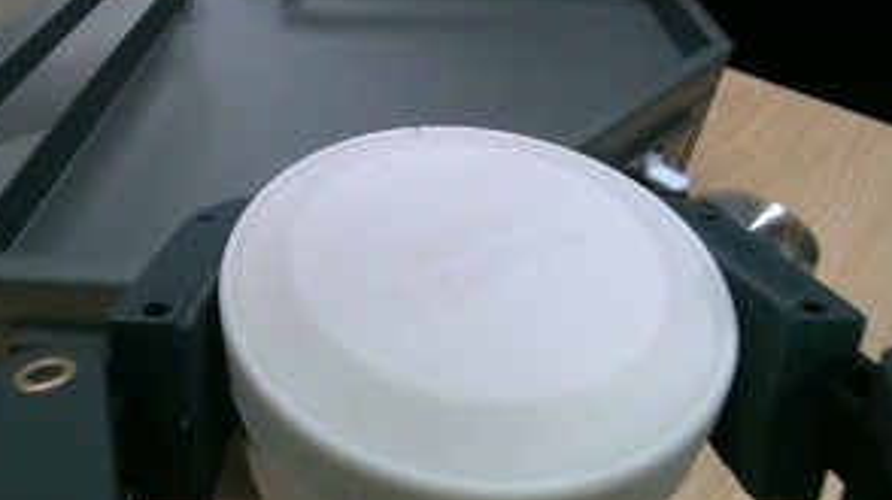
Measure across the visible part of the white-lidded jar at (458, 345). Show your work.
True span: about 5.3 cm
Opposite edges: (229, 349), (736, 342)
Apparent span = sqrt((736 - 229)^2 + (349 - 342)^2) = 507 px
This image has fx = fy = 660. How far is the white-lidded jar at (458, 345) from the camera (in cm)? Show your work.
Distance = focal length * true span / apparent span = 660 * 5.3 / 507 = 6.9 cm
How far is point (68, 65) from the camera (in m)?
2.079
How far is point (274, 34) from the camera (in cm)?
35.9
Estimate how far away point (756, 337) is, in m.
0.074
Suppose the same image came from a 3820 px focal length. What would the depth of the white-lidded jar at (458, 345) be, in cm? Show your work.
Distance = focal length * true span / apparent span = 3820 * 5.3 / 507 = 39.9 cm
